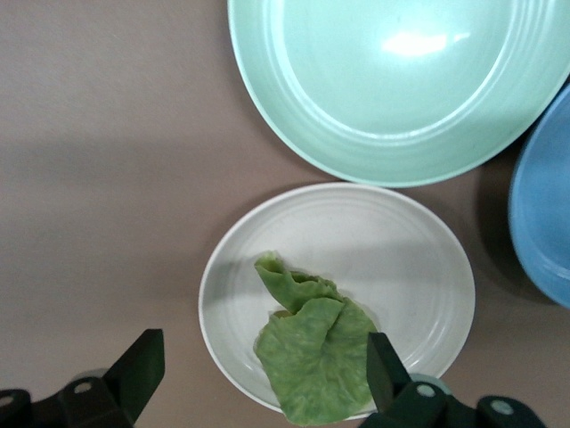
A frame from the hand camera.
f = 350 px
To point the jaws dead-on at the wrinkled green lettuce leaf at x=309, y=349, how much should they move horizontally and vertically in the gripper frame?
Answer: Right 0.026 m; down 0.046 m
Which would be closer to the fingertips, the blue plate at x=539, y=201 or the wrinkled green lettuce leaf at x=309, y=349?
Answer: The wrinkled green lettuce leaf
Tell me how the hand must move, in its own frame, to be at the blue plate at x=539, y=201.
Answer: Right 0.185 m; up 0.067 m; forward 0.080 m
